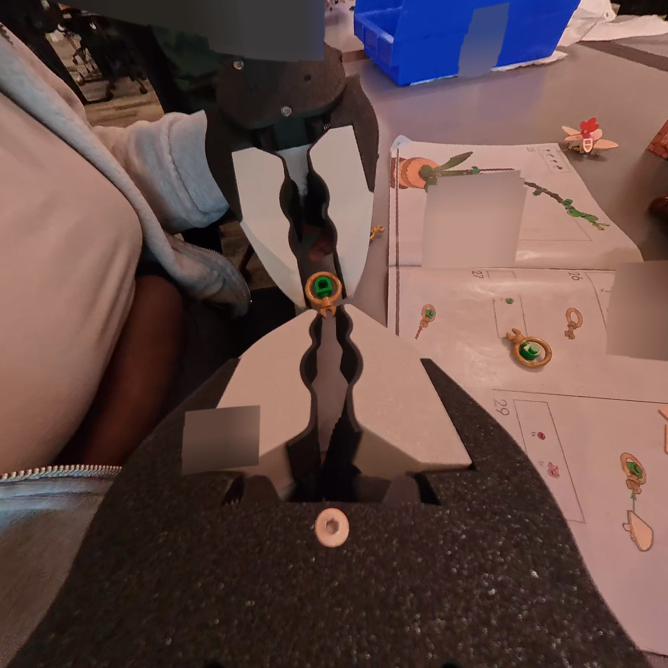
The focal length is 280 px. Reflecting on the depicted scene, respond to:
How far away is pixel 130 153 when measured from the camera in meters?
0.261

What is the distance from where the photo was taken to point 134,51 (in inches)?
27.19

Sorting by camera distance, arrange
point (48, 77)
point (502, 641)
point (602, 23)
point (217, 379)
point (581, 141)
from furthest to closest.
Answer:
point (602, 23)
point (581, 141)
point (48, 77)
point (217, 379)
point (502, 641)

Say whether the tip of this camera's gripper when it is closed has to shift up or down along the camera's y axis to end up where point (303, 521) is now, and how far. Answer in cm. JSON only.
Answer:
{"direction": "down", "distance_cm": 4.4}

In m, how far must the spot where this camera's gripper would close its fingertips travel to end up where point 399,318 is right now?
0.068

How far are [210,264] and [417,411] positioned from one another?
0.290m

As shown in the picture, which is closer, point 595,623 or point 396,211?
point 595,623

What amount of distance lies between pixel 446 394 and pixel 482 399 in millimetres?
93

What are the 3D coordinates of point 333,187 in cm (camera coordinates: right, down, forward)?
(0.0, -7.8, 14.8)

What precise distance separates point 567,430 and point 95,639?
0.187 metres

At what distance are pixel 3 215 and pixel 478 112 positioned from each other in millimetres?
483

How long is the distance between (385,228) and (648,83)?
0.460m

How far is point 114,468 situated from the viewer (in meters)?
0.144

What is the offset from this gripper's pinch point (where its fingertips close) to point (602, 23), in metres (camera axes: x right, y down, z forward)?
(0.489, -0.552, 0.365)

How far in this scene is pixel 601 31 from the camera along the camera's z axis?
0.493 meters

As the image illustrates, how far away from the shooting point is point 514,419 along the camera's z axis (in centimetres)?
15.0

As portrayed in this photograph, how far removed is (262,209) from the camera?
14.7 centimetres

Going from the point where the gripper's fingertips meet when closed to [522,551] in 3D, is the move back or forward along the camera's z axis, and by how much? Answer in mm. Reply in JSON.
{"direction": "back", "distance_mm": 94}

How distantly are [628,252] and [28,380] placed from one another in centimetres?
37.7

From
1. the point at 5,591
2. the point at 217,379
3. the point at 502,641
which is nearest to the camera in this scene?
the point at 502,641

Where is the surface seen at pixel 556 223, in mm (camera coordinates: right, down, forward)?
(185, -92, 233)

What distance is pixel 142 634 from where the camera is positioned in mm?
38

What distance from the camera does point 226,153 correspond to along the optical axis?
6.05 inches

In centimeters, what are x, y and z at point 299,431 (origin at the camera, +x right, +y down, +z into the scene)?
(-0.9, 2.4, 7.0)

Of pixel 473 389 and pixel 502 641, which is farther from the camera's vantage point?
pixel 473 389

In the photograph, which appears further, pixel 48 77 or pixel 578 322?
pixel 48 77

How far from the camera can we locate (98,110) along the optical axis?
296.1 cm
